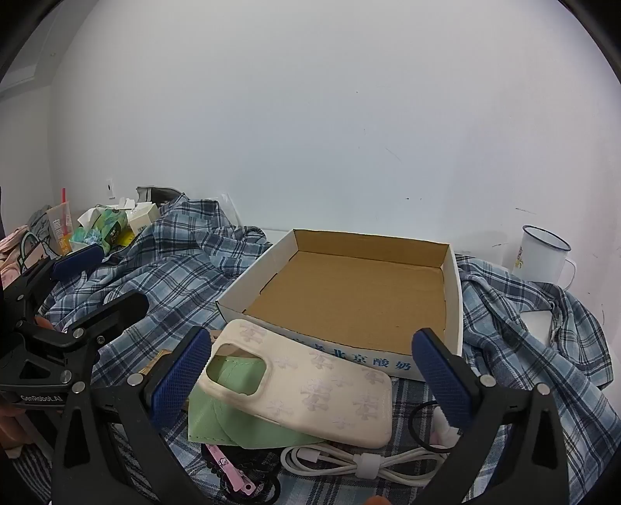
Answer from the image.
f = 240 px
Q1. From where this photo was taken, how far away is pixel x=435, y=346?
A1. It's about 3.3 inches away.

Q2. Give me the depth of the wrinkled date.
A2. This photo doesn't show any wrinkled date.

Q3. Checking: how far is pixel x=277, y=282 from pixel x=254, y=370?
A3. Estimated: 6.9 inches.

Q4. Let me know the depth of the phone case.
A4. Roughly 5.8 inches from the viewpoint.

